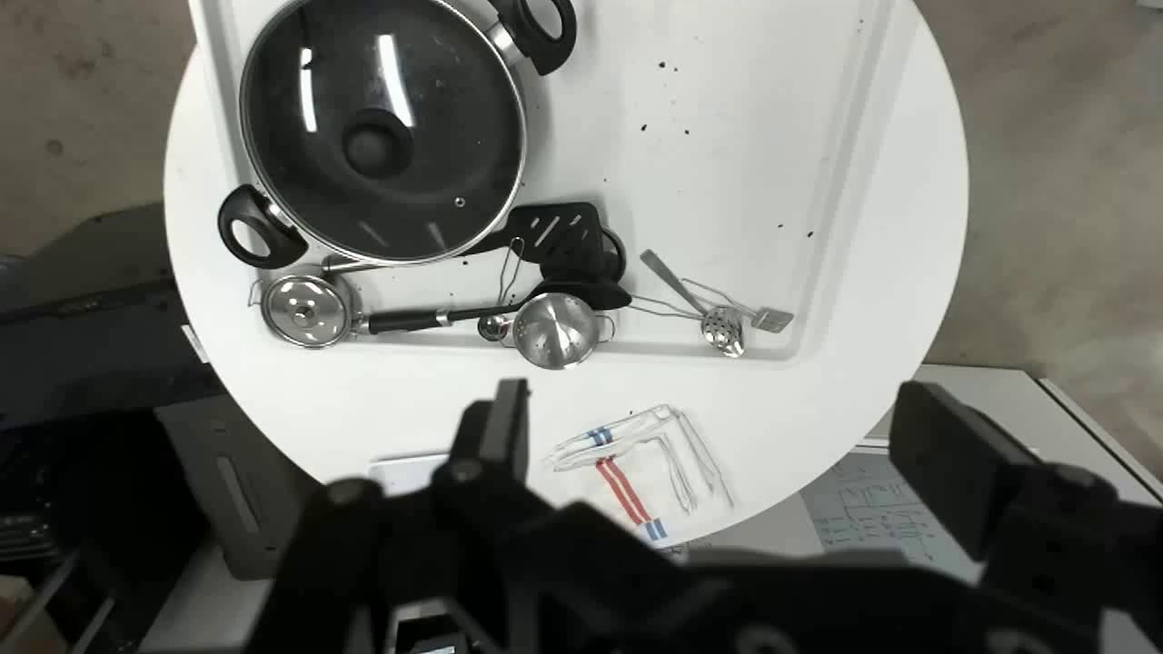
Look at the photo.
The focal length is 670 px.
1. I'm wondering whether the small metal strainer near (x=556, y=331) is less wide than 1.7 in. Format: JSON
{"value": false}
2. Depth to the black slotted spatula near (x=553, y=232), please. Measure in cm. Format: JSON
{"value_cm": 69.9}
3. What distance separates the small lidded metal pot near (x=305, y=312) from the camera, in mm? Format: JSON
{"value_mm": 748}
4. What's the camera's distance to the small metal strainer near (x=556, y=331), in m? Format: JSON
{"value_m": 0.730}
